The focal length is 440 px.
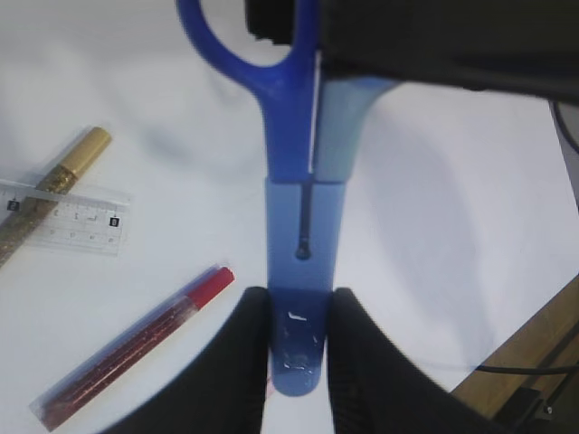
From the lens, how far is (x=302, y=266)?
0.335 ft

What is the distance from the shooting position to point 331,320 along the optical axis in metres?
0.104

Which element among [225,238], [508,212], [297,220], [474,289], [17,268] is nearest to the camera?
[297,220]

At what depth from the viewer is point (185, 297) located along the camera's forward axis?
0.284 metres

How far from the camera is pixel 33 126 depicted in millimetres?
253

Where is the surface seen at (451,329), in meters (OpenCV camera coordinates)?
(0.158, 0.125, 0.438)

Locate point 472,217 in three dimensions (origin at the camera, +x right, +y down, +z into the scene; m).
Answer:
(0.196, 0.017, 0.480)

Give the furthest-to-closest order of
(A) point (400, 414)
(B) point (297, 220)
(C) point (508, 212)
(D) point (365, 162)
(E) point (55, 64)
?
(C) point (508, 212) → (D) point (365, 162) → (E) point (55, 64) → (B) point (297, 220) → (A) point (400, 414)

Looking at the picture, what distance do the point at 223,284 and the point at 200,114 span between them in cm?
11.9

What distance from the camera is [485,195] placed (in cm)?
49.9

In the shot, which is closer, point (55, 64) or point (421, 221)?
point (55, 64)

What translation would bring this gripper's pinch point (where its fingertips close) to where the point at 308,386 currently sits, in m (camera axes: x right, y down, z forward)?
(0.003, 0.018, 0.001)

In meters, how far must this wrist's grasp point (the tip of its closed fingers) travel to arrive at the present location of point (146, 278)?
0.182

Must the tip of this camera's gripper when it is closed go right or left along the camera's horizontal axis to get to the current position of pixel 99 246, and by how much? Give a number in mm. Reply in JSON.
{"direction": "left", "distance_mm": 111}

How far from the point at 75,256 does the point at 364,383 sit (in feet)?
0.742

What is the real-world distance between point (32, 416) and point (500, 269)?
454 millimetres

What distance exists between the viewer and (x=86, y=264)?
25.9 centimetres

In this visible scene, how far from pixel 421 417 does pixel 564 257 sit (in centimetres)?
62.0

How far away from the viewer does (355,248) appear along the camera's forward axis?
0.379m

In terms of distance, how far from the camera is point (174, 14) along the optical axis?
31.2 cm

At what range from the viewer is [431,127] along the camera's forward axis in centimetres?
46.0

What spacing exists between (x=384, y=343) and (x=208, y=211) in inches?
9.11

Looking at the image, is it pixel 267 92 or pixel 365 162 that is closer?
pixel 267 92

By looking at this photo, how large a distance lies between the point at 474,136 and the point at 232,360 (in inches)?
19.02

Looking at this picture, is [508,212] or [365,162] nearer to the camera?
[365,162]

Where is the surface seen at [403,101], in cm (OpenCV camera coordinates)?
(11.1, -9.9, 44.0)

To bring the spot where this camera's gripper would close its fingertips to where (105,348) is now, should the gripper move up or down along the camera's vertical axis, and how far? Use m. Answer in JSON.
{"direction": "down", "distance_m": 0.053}
